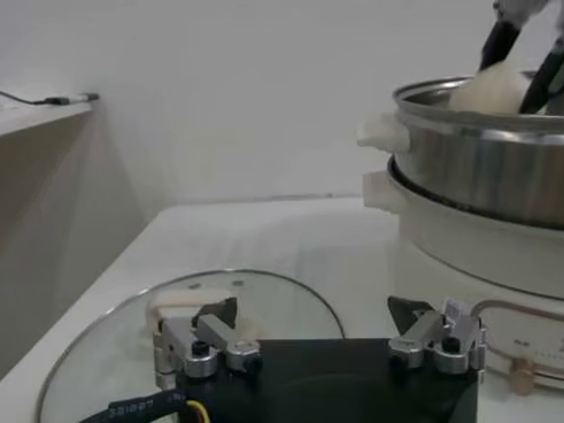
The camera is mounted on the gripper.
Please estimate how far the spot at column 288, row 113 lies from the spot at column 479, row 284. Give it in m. That's roughly 0.460 m.
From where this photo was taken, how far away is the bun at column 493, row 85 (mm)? 304 mm, roughly.
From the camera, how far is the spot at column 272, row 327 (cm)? About 39.8 cm.
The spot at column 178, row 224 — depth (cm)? The camera is 66.7 cm from the spot at column 178, row 224.
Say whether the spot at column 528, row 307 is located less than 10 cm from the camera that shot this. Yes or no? no
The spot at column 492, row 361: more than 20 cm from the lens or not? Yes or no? yes
